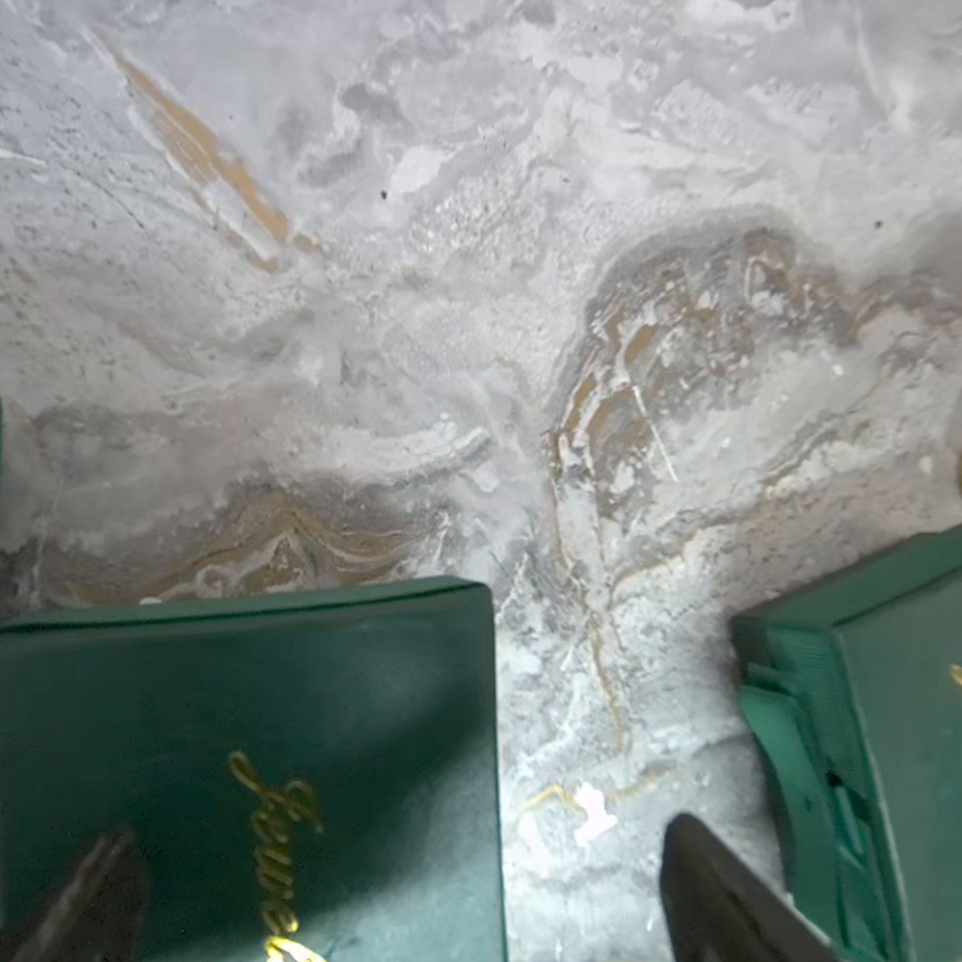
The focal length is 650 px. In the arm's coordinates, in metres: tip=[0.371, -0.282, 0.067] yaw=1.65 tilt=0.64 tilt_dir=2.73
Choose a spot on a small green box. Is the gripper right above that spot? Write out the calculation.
Small green box: pixel (914, 690)
Going straight down, the gripper lands at: (372, 810)
Error right in the image ≈ 0.132 m
Error up in the image ≈ 0.009 m
Image right, in the arm's axes = (cos(yaw), sin(yaw)) = (cos(1.65), sin(1.65)) = (-0.079, 0.997)
Image up, in the arm's axes = (-sin(yaw), cos(yaw)) = (-0.997, -0.079)
Move = error right * image right + error up * image up = 0.132 * (-0.079, 0.997) + 0.009 * (-0.997, -0.079) = (-0.019, 0.131) m
New position = tip + move = (0.371, -0.282) + (-0.019, 0.131) = (0.352, -0.151) m
Length of the move = sqrt((-0.019)^2 + 0.131^2) = 0.132 m
Lined up (within 0.02 m)? 0.132 >= 0.02, so no
